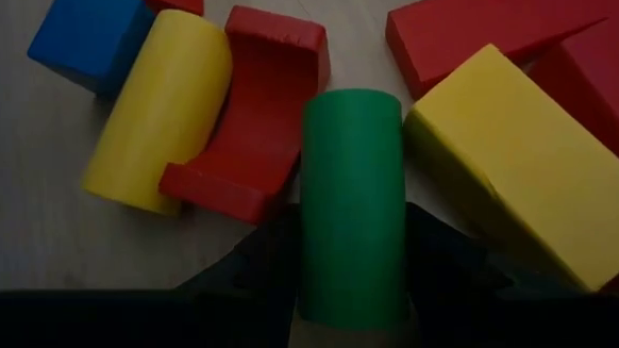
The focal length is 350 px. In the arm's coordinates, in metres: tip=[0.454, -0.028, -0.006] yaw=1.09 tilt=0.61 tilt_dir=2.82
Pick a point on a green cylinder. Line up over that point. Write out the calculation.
Green cylinder: pixel (352, 294)
Going straight down, the gripper lands at: (352, 219)
Error right in the image ≈ 0.000 m
Error up in the image ≈ -0.019 m
Image right, in the arm's axes = (cos(yaw), sin(yaw)) = (cos(1.09), sin(1.09)) = (0.462, 0.887)
Image up, in the arm's axes = (-sin(yaw), cos(yaw)) = (-0.887, 0.462)
Move = error right × image right + error up × image up = 0.000 × (0.462, 0.887) + (-0.019) × (-0.887, 0.462) = (0.017, -0.009) m
Goal = tip + move = (0.454, -0.028) + (0.017, -0.009) = (0.471, -0.037) m
Distance to move = √(0.017² + (-0.009)²) = 0.019 m
Lined up before moving (within 0.02 m)? 0.019 < 0.02, so yes
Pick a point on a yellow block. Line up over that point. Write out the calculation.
Yellow block: pixel (167, 106)
Going straight down, the gripper lands at: (352, 219)
Error right in the image ≈ -0.047 m
Error up in the image ≈ 0.027 m
Image right, in the arm's axes = (cos(yaw), sin(yaw)) = (cos(1.09), sin(1.09)) = (0.462, 0.887)
Image up, in the arm's axes = (-sin(yaw), cos(yaw)) = (-0.887, 0.462)
Move = error right × image right + error up × image up = -0.047 × (0.462, 0.887) + 0.027 × (-0.887, 0.462) = (-0.046, -0.029) m
Goal = tip + move = (0.454, -0.028) + (-0.046, -0.029) = (0.408, -0.057) m
Distance to move = √((-0.046)² + (-0.029)²) = 0.054 m
Lined up before moving (within 0.02 m)? 0.054 ≥ 0.02, so no
